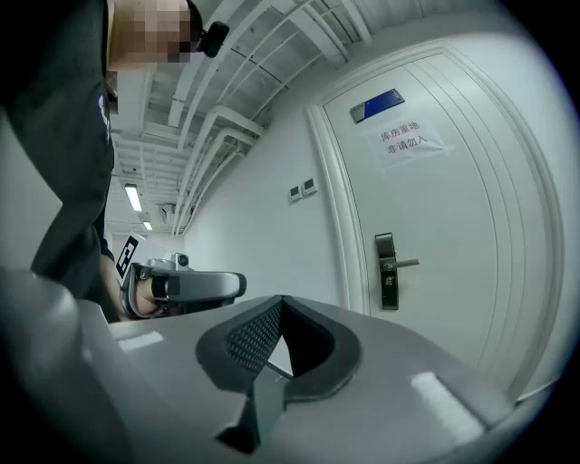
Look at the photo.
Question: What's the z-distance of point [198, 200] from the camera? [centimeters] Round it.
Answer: 213 centimeters.

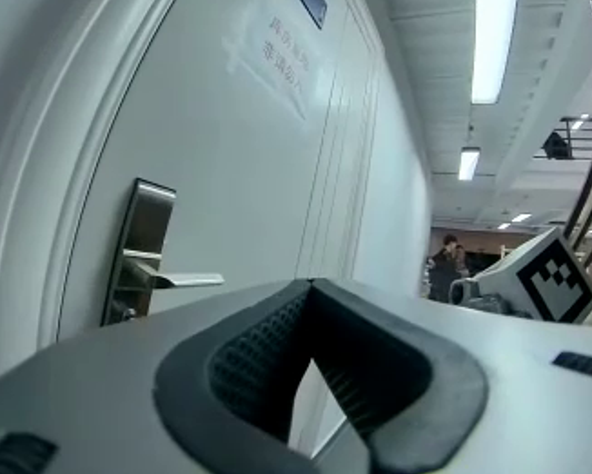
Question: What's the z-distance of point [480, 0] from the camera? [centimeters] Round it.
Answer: 75 centimeters.

